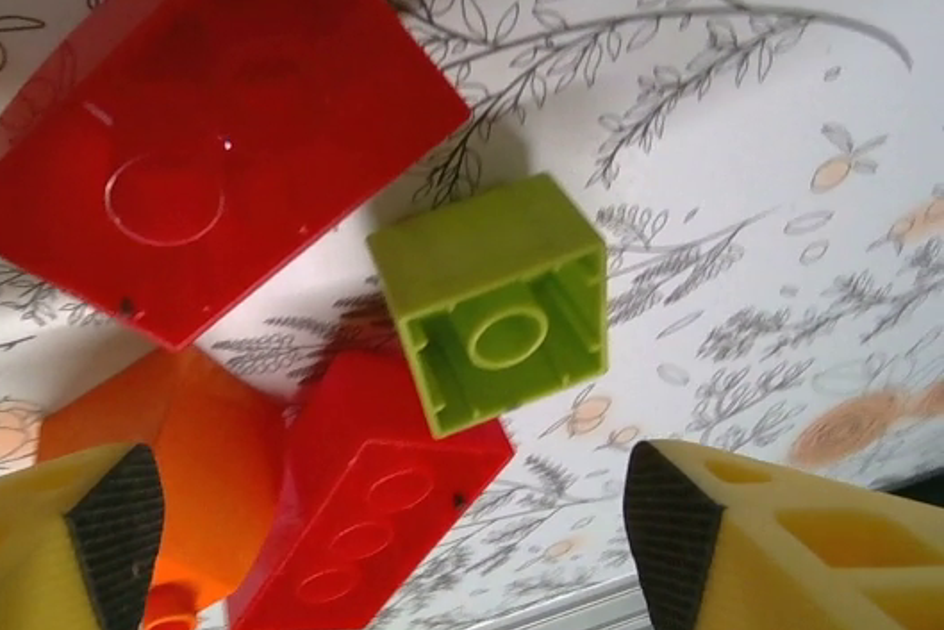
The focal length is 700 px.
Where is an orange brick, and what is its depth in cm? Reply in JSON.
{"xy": [186, 468], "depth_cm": 11.0}
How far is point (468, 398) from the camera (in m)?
0.115
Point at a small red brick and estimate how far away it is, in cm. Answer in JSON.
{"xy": [373, 475], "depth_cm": 11.8}
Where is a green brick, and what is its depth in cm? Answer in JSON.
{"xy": [489, 307], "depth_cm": 10.3}
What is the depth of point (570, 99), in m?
0.110
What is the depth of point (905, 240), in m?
0.160
